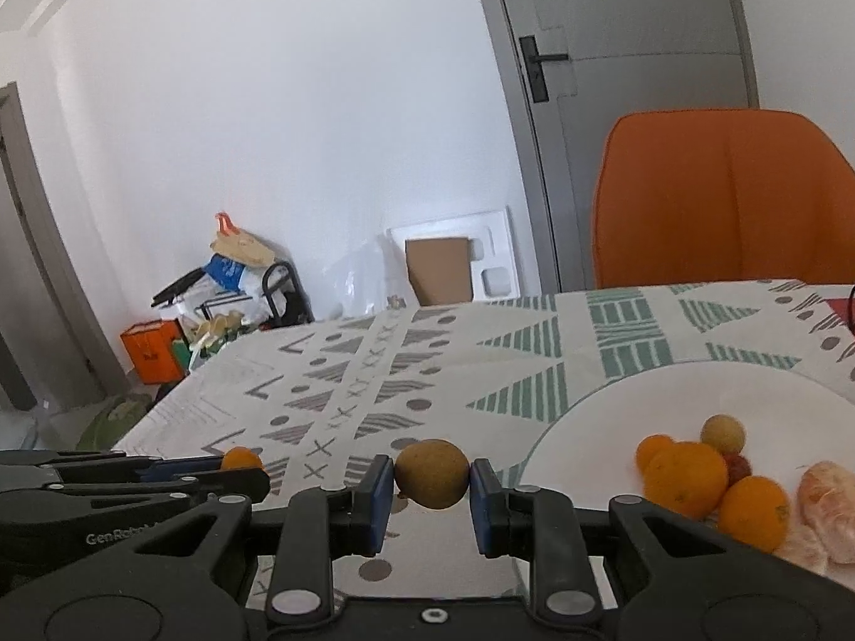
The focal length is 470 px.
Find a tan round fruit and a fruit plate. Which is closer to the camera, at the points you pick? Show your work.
Tan round fruit: at (429, 469), depth: about 12.6 cm
Fruit plate: at (798, 423), depth: about 20.0 cm
Depths: 12.6 < 20.0
Closer: tan round fruit
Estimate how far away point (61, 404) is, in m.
2.35
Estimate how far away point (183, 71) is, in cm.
151.3
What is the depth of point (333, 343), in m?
0.48
